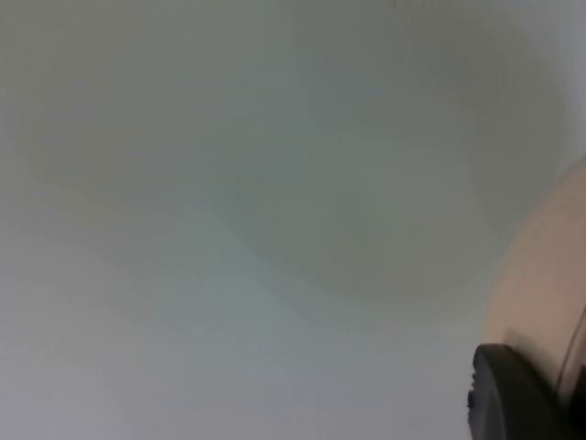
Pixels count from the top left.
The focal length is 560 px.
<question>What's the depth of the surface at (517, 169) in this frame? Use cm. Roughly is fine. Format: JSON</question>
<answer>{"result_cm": 24}</answer>
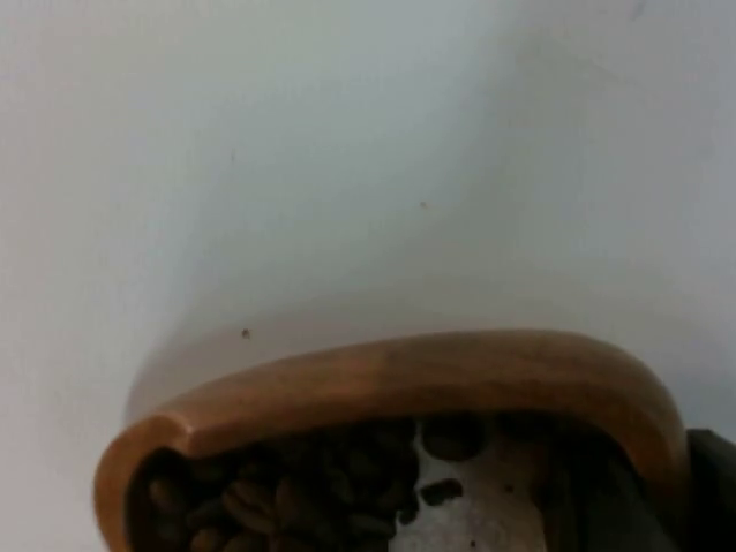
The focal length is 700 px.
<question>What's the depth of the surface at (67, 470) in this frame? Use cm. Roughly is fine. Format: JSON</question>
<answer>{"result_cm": 13}</answer>
